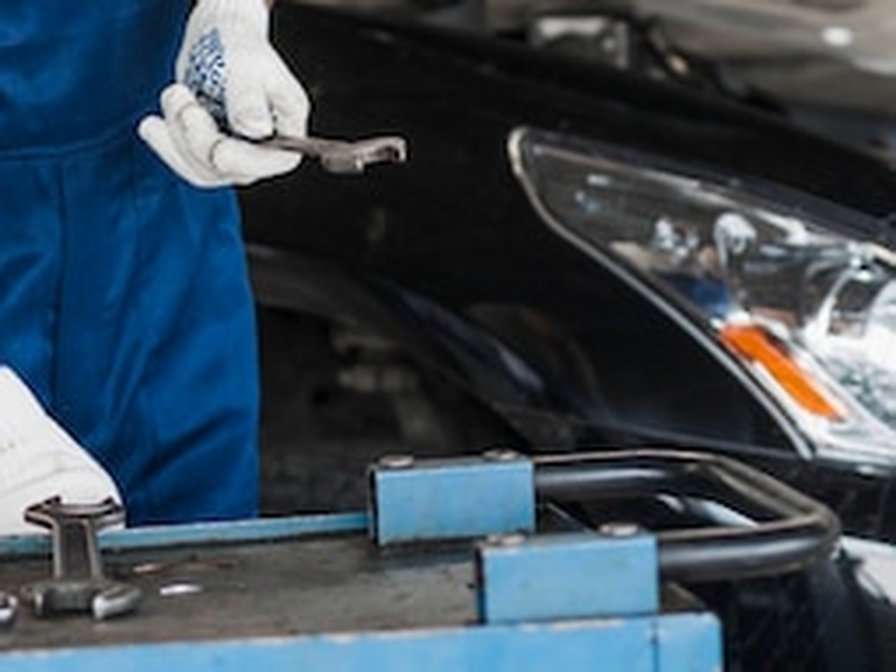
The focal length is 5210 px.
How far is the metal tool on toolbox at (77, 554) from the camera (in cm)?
279.9
